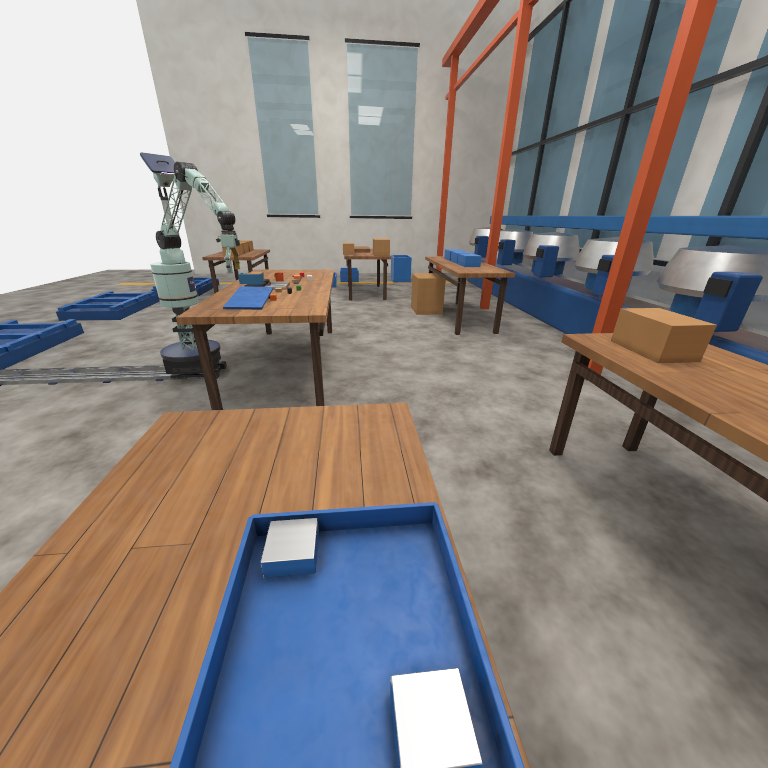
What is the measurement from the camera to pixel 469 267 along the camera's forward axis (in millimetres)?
4607

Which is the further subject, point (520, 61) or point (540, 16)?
point (540, 16)

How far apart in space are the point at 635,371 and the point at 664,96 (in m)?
2.284

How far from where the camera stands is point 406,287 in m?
7.489

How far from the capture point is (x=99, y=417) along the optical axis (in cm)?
259.1

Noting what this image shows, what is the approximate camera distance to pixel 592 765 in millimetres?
974

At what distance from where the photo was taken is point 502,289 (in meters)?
4.317

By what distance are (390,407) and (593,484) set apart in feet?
4.891

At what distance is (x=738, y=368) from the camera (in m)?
1.568

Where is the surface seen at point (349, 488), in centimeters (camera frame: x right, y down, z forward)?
(-8.7, 26.3, 87.5)

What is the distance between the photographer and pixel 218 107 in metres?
7.467

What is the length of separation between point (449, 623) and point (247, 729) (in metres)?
0.297

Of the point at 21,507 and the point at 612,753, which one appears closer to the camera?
the point at 612,753

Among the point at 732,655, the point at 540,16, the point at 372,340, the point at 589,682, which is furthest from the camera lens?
the point at 540,16

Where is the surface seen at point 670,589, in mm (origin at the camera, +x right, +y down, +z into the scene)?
(1188, 852, 1441)

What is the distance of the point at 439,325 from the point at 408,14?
713.4cm

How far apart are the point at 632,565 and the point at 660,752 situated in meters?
0.670

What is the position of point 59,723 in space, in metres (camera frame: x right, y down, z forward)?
(-0.436, 0.456, 0.467)

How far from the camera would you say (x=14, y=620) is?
58.3cm

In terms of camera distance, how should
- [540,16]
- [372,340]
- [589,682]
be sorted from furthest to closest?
1. [540,16]
2. [372,340]
3. [589,682]

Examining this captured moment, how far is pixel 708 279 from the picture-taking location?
2.519 metres

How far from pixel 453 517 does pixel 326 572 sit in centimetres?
129.1

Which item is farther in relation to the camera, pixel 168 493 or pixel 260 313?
pixel 260 313
